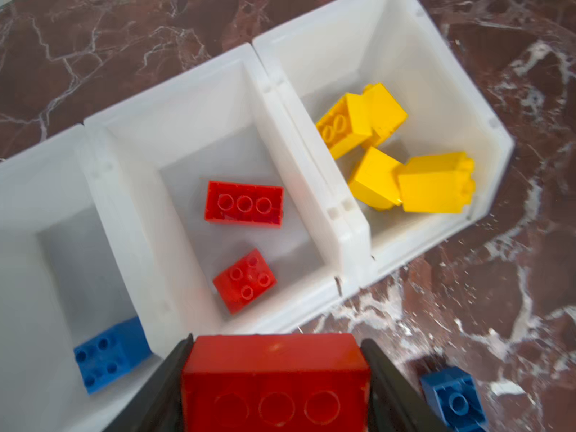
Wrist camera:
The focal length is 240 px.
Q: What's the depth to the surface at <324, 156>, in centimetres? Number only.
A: 15.4
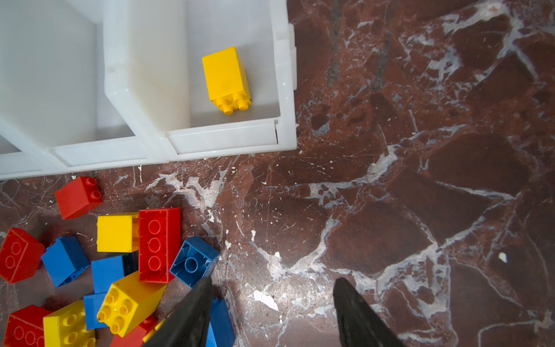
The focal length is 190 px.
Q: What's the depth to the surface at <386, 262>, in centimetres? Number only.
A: 17.3
